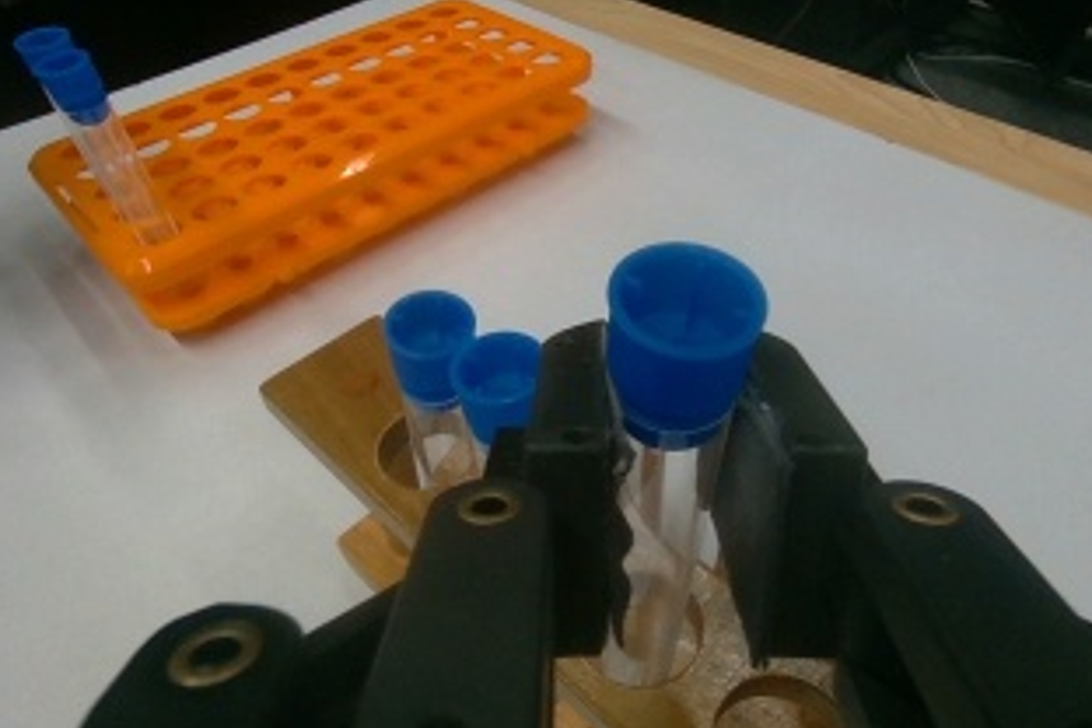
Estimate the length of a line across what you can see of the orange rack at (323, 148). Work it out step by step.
Actual span: about 23.8 cm
Edges: (93, 247), (591, 58)
Span in the image = sqrt((591 - 93)^2 + (247 - 58)^2) = 533 px
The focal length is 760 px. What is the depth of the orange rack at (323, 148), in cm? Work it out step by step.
Depth = focal length * actual span / span in the image = 760 * 23.8 / 533 = 33.9 cm
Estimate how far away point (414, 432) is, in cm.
15.2
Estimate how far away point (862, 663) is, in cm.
6.9
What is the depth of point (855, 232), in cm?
35.1
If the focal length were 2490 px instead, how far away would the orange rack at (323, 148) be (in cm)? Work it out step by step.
Depth = focal length * actual span / span in the image = 2490 * 23.8 / 533 = 111.2 cm
